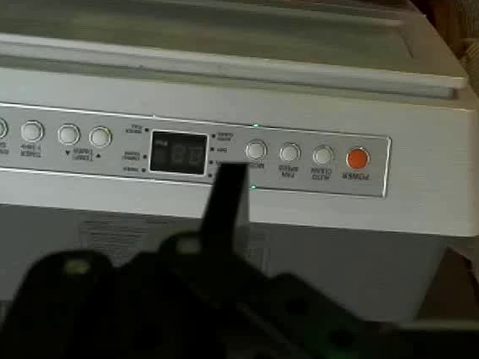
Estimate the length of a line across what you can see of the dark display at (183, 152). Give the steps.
Real size ≈ 4.1 cm
Opposite edges: (150, 150), (206, 155)
Size in the image = √((206 − 150)² + (155 − 150)²) = 56 px
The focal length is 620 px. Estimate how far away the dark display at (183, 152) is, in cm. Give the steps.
Depth = focal length × real size ÷ size in the image = 620 × 4.1 ÷ 56 = 45.4 cm
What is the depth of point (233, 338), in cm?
9.4
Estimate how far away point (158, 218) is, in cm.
48.7
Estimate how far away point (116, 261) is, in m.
0.513
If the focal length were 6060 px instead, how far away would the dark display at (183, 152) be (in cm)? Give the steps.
Depth = focal length × real size ÷ size in the image = 6060 × 4.1 ÷ 56 = 443.7 cm
